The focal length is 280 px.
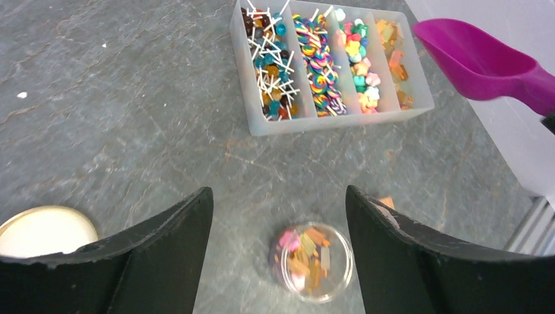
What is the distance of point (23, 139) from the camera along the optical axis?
0.281 m

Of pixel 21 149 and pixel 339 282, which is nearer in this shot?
pixel 21 149

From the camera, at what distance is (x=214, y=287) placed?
1.034ft

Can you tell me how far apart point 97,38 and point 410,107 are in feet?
1.489

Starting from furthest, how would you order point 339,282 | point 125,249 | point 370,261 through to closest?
point 339,282 → point 370,261 → point 125,249

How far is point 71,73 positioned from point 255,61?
0.209 m

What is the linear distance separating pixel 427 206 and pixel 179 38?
0.451 metres

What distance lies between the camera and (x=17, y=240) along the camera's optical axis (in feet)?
0.851

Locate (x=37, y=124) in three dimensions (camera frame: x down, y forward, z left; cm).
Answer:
(-3.4, 28.8, 25.2)

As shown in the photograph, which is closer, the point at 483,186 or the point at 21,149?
the point at 21,149

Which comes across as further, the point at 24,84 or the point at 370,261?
the point at 24,84

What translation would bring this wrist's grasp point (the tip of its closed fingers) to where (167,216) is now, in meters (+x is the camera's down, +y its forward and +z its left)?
(0.002, -0.048, 0.039)

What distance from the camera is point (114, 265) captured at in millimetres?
60

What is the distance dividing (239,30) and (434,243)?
35.2 cm

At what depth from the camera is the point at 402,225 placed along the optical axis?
3.61 inches

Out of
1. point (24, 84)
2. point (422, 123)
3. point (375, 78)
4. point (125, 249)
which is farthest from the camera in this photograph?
point (422, 123)

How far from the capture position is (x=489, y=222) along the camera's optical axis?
510 mm

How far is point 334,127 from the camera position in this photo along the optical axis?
1.390ft

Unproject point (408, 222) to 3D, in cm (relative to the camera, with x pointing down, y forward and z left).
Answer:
(2.2, 9.4, -4.2)

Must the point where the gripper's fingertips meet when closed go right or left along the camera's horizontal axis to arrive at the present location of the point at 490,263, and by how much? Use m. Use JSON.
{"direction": "right", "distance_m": 0.036}

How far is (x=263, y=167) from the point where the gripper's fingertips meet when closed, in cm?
22.2

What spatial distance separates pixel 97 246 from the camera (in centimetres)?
7.6

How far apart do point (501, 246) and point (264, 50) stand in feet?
1.753

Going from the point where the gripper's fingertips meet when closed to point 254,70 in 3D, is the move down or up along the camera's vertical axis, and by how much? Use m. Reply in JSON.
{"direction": "up", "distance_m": 0.121}

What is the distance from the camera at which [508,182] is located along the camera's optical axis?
1.829ft

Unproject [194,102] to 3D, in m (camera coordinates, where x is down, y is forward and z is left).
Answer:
(-0.070, 0.356, 0.111)

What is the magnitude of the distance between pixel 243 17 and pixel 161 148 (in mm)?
190
